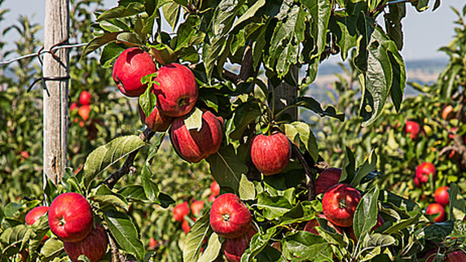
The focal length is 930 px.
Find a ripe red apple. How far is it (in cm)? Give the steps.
Location: (175, 89)
Edge pixels: (172, 63), (178, 116)
Size in pixels = √((178 − 172)² + (116 − 63)²) = 53 px
Physical size ≈ 7.5 cm
Distance from the camera = focal length × physical size / size in pixels = 930 × 7.5 / 53 = 131.6 cm
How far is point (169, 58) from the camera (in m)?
1.33
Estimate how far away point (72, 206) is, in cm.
131.8
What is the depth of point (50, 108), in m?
1.67
